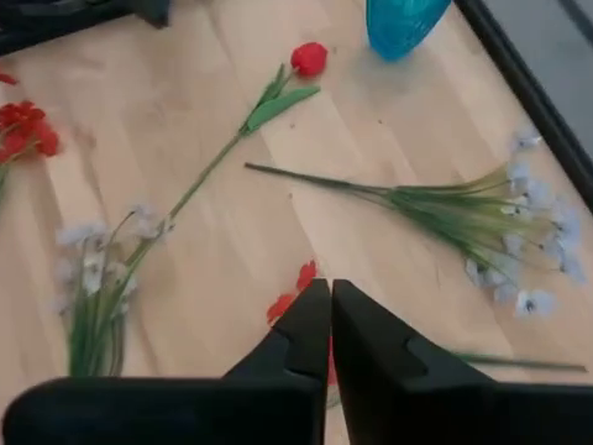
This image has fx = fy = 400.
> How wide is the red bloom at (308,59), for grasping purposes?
41 millimetres
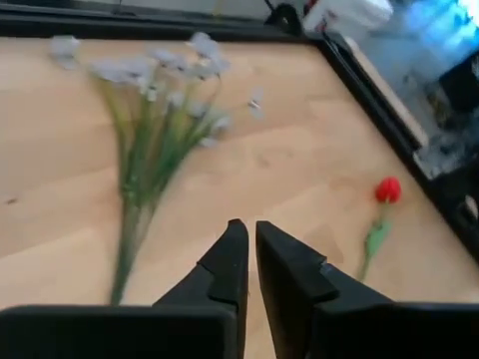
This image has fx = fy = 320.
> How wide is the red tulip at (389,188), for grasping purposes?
35 millimetres
